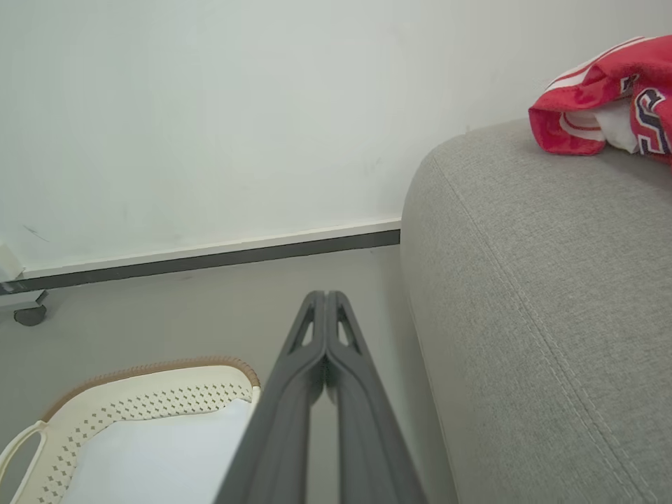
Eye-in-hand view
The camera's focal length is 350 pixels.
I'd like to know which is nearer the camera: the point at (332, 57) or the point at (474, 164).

point at (474, 164)

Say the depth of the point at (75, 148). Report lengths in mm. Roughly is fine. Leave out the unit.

694

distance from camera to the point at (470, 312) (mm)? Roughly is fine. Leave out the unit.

275

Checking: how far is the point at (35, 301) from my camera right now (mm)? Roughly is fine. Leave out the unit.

751

